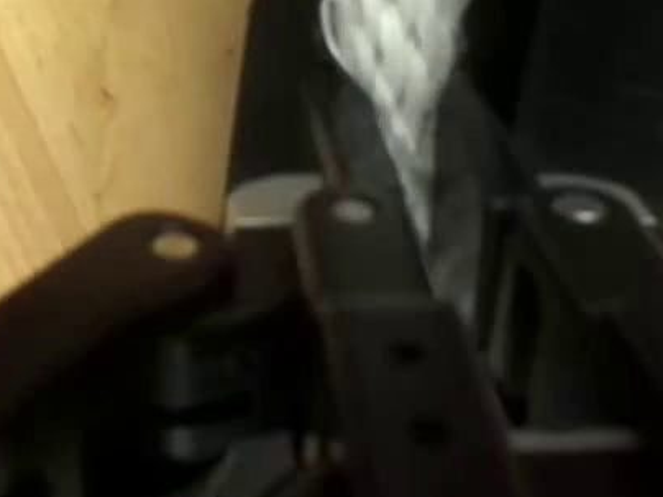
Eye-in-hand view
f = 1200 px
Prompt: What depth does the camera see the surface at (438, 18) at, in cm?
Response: Maybe 15.0 cm.

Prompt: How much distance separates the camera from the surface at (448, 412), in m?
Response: Looks like 0.093 m.

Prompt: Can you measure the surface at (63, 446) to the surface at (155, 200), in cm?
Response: About 14.0 cm apart.

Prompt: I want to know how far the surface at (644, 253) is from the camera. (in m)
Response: Roughly 0.124 m from the viewpoint.

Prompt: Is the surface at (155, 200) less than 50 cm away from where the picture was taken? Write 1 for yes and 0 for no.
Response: 1

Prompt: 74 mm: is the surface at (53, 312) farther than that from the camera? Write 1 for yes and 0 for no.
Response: 1

